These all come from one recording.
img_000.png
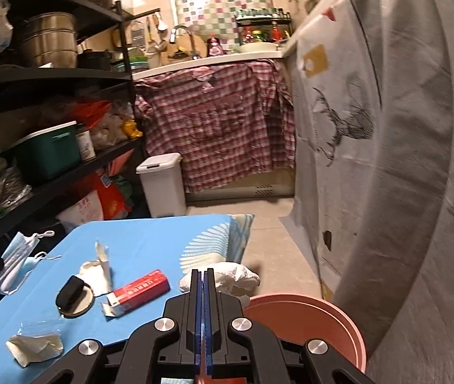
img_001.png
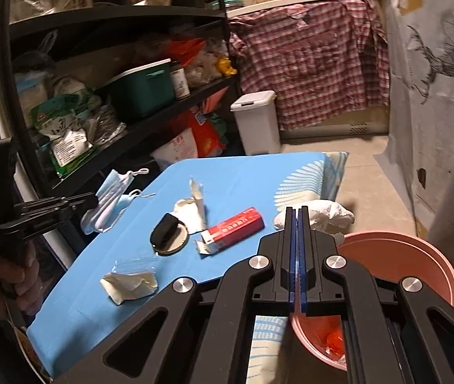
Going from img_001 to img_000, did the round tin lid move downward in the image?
Yes
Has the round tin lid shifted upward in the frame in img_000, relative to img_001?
No
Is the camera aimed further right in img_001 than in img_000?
No
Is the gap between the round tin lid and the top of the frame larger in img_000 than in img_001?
Yes
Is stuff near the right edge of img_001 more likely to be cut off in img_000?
No
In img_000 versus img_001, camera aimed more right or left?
Right
